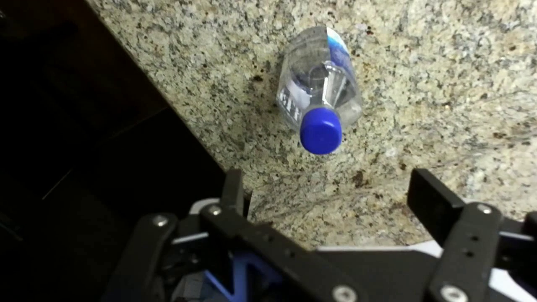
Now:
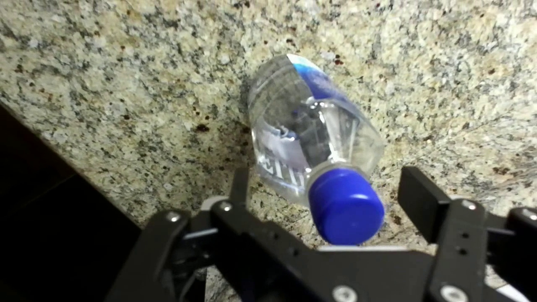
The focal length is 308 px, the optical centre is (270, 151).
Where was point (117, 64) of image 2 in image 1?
[202, 26]
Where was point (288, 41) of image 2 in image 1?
[328, 13]
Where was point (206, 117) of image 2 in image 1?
[261, 70]
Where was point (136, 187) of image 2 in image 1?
[207, 119]
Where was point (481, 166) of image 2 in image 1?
[484, 130]
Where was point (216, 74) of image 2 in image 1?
[271, 37]
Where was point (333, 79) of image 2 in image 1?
[364, 47]
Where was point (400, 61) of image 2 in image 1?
[424, 34]
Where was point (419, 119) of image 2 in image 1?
[439, 86]
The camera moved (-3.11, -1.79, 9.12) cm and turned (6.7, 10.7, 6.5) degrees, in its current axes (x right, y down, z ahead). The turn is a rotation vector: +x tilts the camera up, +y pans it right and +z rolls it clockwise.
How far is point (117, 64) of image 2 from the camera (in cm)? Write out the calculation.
Same point in image 1: (202, 26)
Lens distortion: small
Corrected for the turn = (202, 26) rotated by (-6.7, -10.7, -6.5) degrees = (130, 72)
Disparity in x = 130 - 117 = 13 px
Pixels from centre = 130 - 270 = -140 px
Depth = (focal length * move right - pixels from centre * move ahead) / disparity = (308 * (-3.11) - (-140) * 9.12) / 13 = (-957.88 - (-1276.8)) / 13 = 318.92 / 13 = 24.5 cm
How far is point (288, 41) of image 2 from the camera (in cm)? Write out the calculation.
Same point in image 1: (328, 13)
Lens distortion: small
Corrected for the turn = (328, 13) rotated by (-6.7, -10.7, -6.5) degrees = (256, 54)
Disparity in x = 256 - 288 = -32 px
Pixels from centre = 256 - 270 = -14 px
Depth = (focal length * move right - pixels from centre * move ahead) / disparity = (308 * (-3.11) - (-14) * 9.12) / (-32) = (-957.88 - (-127.68)) / (-32) = -830.2 / (-32) = 25.9 cm
